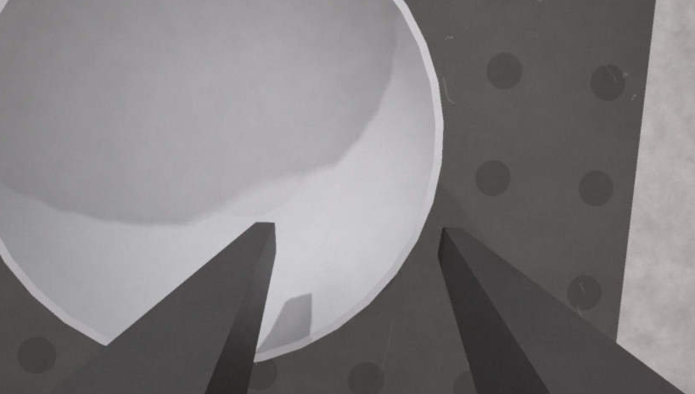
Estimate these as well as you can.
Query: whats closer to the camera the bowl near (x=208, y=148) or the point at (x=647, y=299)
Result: bowl near (x=208, y=148)
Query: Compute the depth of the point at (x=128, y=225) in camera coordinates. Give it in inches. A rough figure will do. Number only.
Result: 7
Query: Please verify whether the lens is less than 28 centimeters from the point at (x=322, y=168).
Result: Yes
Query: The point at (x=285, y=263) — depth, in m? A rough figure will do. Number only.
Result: 0.18
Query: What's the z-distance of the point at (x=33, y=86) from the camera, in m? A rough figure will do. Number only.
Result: 0.15
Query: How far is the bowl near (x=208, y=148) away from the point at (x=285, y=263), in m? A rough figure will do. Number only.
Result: 0.07
